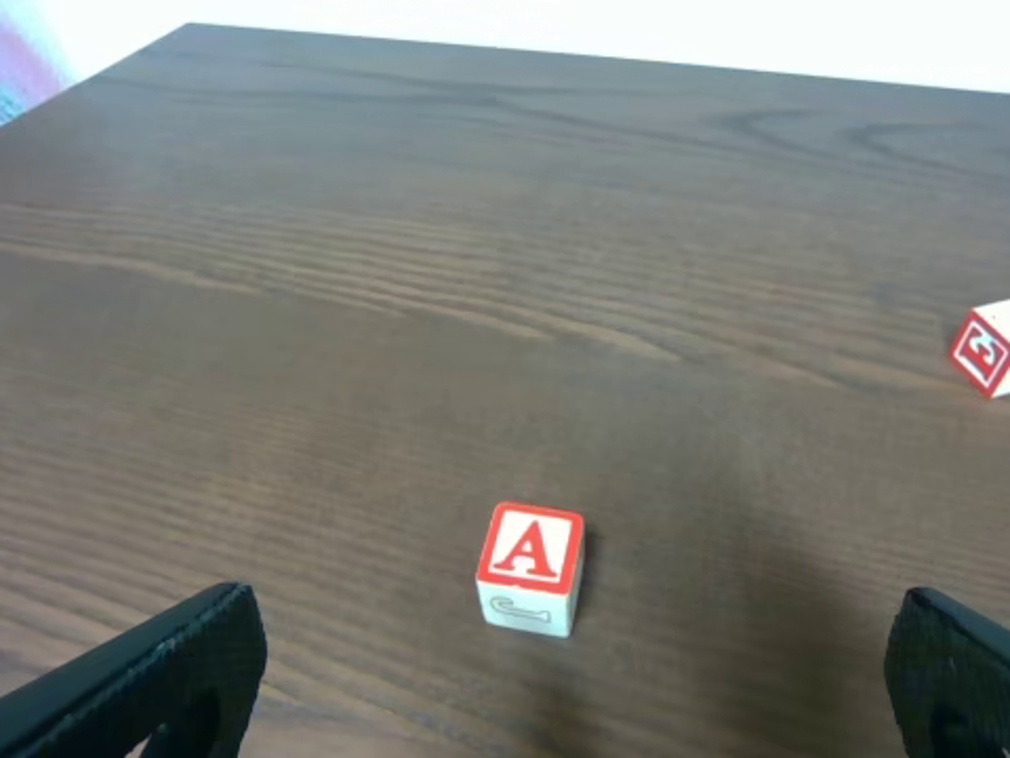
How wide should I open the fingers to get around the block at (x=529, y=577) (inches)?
That'd be about 1.3 in.
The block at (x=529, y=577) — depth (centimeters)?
The depth is 21.2 cm.
